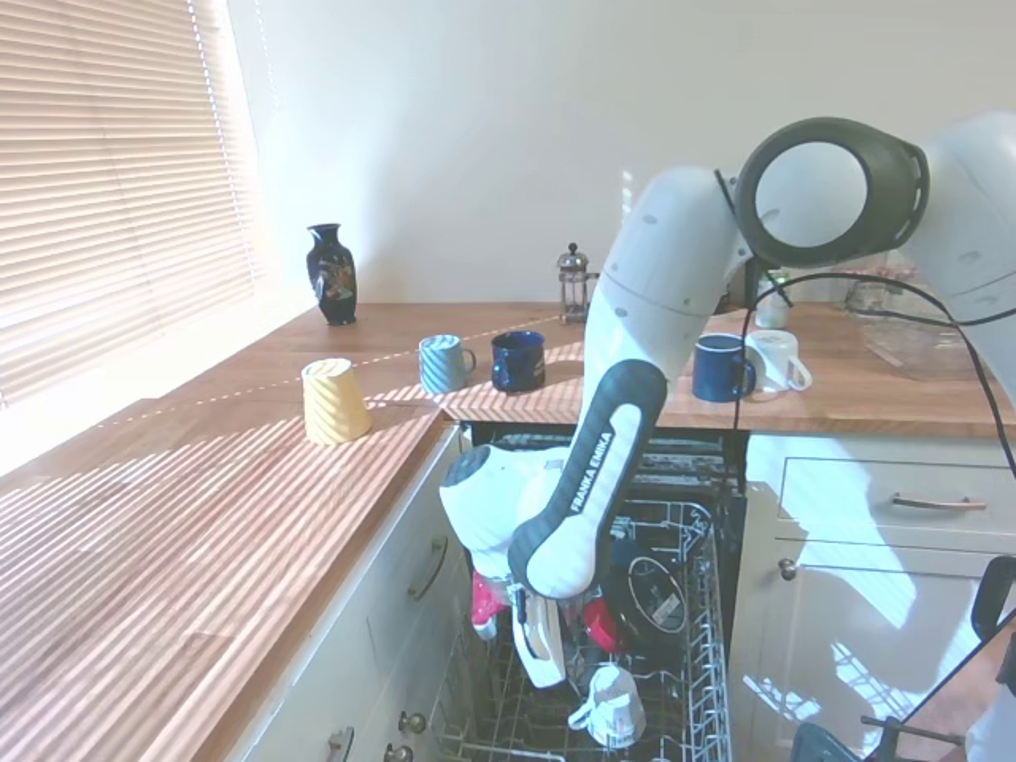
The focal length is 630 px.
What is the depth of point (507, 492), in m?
0.68
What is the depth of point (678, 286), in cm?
53.4
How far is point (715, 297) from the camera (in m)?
0.55
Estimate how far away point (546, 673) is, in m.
0.69
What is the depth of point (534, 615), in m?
0.70
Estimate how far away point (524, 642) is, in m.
0.67
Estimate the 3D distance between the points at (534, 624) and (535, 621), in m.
0.004
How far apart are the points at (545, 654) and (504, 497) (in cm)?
17.5
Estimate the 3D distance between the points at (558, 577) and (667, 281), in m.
0.29
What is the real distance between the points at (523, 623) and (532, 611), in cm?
3.3
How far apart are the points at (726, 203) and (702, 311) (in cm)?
9.8
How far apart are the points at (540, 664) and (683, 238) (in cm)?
46.8
